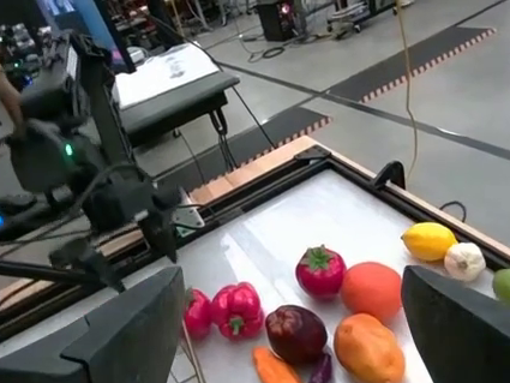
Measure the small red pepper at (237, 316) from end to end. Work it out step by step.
True size ≈ 7.3 cm
Opposite edges: (231, 284), (242, 337)
Apparent size = √((242 - 231)² + (337 - 284)²) = 54 px
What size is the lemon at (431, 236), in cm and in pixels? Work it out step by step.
True size ≈ 5.7 cm
Opposite edges: (413, 255), (443, 225)
Apparent size = √((443 - 413)² + (255 - 225)²) = 42 px
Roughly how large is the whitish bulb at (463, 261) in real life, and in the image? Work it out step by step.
True size ≈ 4.8 cm
Opposite edges: (456, 245), (473, 280)
Apparent size = √((473 - 456)² + (280 - 245)²) = 39 px
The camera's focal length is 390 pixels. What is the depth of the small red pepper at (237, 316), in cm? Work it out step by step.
Distance = focal length · true size / apparent size = 390 · 7.3 / 54 = 52.7 cm
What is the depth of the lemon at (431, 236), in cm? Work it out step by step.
Distance = focal length · true size / apparent size = 390 · 5.7 / 42 = 52.9 cm
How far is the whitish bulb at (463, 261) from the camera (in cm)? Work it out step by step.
Distance = focal length · true size / apparent size = 390 · 4.8 / 39 = 48.0 cm
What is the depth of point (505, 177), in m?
2.06
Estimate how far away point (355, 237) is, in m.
0.64
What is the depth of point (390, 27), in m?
4.86
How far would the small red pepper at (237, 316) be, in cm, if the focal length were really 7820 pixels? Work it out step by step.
Distance = focal length · true size / apparent size = 7820 · 7.3 / 54 = 1057.1 cm
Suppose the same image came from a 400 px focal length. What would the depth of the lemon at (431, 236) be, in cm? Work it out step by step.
Distance = focal length · true size / apparent size = 400 · 5.7 / 42 = 54.3 cm
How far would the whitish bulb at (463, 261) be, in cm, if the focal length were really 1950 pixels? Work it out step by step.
Distance = focal length · true size / apparent size = 1950 · 4.8 / 39 = 240.0 cm
